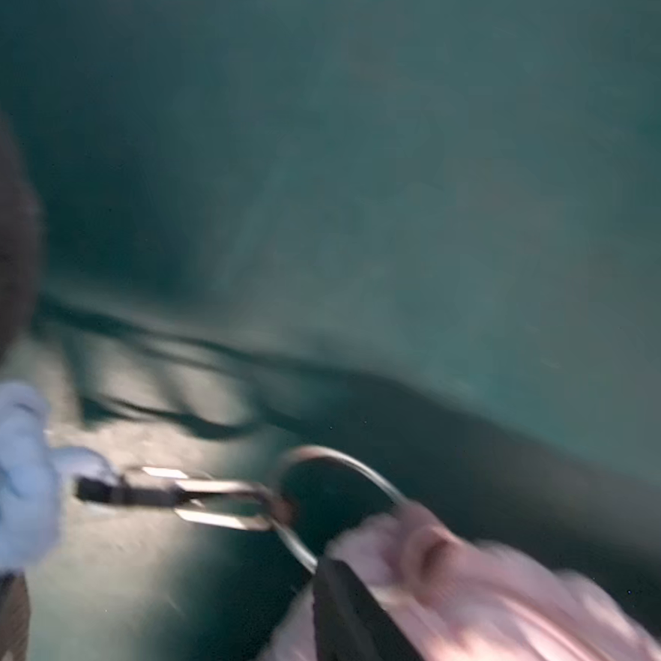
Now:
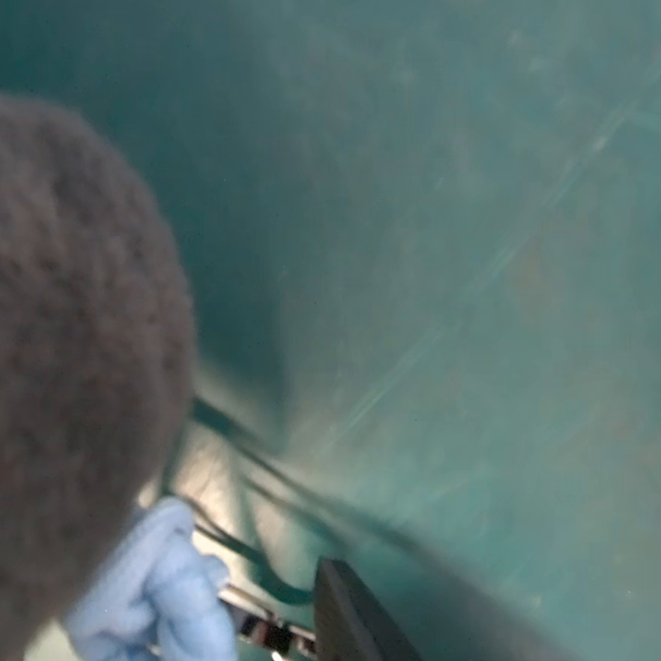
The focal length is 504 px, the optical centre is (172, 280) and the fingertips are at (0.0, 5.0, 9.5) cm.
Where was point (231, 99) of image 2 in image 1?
out of view
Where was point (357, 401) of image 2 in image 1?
[240, 227]
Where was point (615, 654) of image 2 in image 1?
[555, 422]
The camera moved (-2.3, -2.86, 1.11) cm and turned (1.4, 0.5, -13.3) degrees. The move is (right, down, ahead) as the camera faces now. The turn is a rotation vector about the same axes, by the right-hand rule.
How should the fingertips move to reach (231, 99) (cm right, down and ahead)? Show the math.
Match in image 1: out of view, so can't triangulate
Depth ≈ 8.7 cm
Right of the camera ≈ 1.0 cm
Down from the camera ≈ -2.9 cm
Offset = (right, down, depth) - fingertips = (1.0, -2.9, 8.7) - (0.0, 5.0, 9.5) = (1.0, -7.9, -0.8) cm
Would the fingertips close on that exact spot? no
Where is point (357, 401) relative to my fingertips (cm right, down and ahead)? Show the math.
Match in image 1: (240, 227)
Lens distortion: small, but non-square pixels can throw off triangulation
Depth ≈ 10.7 cm
Right of the camera ≈ 3.9 cm
Down from the camera ≈ 2.4 cm
Offset = (right, down, depth) - fingertips = (3.9, 2.4, 10.7) - (0.0, 5.0, 9.5) = (3.9, -2.6, 1.2) cm
Would the fingertips close on that exact spot? no
